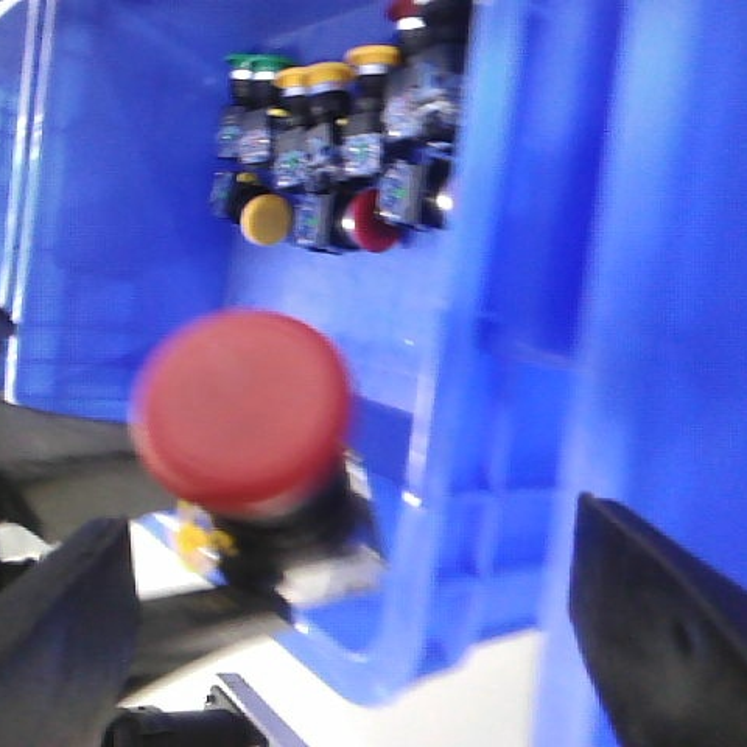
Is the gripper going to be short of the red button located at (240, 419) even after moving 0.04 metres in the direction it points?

nope

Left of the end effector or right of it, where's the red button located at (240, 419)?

left

